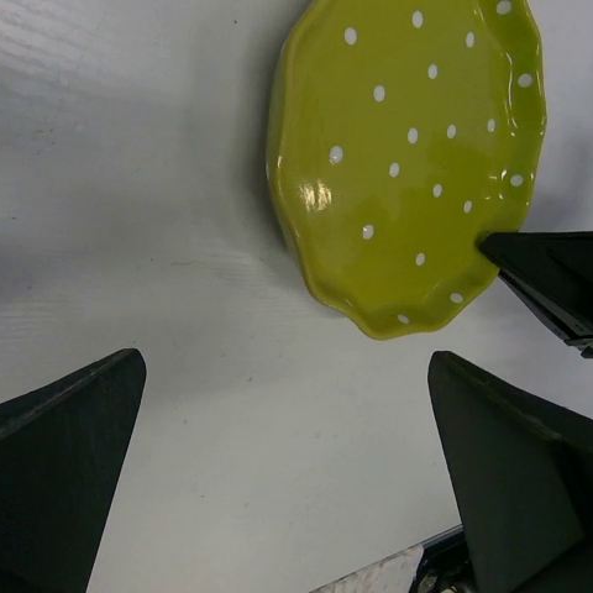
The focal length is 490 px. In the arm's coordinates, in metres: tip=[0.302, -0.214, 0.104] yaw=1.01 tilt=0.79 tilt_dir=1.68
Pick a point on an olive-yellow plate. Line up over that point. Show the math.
Olive-yellow plate: pixel (405, 129)
Where the gripper would land: (171, 278)
Error right in the picture ≈ 0.121 m
Error up in the picture ≈ 0.057 m
Picture right, in the arm's axes = (cos(yaw), sin(yaw)) = (cos(1.01), sin(1.01)) = (0.532, 0.847)
Picture up, in the arm's axes = (-sin(yaw), cos(yaw)) = (-0.847, 0.532)
Move = error right · picture right + error up · picture up = 0.121 · (0.532, 0.847) + 0.057 · (-0.847, 0.532) = (0.016, 0.133) m
Goal = tip + move = (0.302, -0.214) + (0.016, 0.133) = (0.318, -0.081) m
Distance to move = √(0.016² + 0.133²) = 0.134 m
Lined up before the move (within 0.02 m)? 0.134 ≥ 0.02, so no
